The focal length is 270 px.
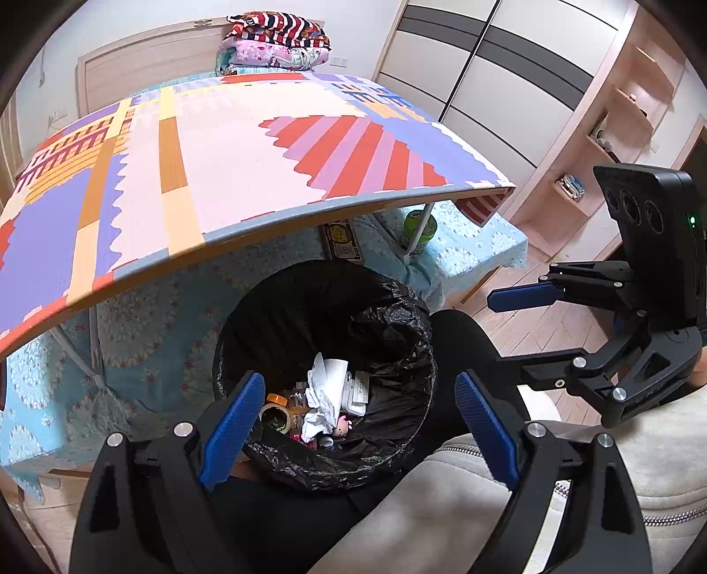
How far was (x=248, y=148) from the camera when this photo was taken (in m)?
0.227

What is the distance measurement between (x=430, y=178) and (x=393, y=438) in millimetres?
296

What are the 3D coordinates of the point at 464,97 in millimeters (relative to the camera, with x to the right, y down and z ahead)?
(721, -1433, 1395)

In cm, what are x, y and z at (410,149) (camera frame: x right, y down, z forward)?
(6.6, -20.7, 32.0)

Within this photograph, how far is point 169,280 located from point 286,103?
1.151ft

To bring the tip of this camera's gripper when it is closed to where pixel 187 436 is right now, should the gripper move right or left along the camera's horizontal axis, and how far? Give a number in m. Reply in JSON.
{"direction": "left", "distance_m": 0.053}

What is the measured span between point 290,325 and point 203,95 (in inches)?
16.07

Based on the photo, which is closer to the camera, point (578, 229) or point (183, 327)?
point (183, 327)

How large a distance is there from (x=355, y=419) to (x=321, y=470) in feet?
0.576

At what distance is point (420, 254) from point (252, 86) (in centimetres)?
51.4

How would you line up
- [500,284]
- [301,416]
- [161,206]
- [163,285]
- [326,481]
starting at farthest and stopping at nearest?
1. [500,284]
2. [163,285]
3. [301,416]
4. [326,481]
5. [161,206]

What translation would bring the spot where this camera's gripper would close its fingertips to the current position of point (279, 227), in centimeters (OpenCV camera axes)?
(-5.8, -8.9, 5.4)

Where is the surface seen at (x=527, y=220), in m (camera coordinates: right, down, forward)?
(1.239, -0.610, 1.683)

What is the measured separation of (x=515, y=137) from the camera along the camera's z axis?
1.275 m

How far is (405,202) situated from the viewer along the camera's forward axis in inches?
9.98

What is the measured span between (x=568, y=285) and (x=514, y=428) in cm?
13.9

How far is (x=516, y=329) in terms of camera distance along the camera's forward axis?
126.0 cm

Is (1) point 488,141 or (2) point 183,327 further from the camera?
(1) point 488,141

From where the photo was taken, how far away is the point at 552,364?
0.106 metres

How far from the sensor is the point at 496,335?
119.3cm

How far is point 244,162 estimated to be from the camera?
0.697 feet

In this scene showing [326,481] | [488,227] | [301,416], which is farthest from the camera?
[488,227]

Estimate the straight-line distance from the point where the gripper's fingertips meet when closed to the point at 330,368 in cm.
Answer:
25.6

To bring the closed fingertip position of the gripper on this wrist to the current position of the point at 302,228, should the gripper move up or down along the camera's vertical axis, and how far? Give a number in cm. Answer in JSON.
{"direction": "up", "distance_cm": 9.2}

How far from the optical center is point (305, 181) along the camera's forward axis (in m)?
0.218

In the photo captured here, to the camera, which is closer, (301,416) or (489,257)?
(301,416)

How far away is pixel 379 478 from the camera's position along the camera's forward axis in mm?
221
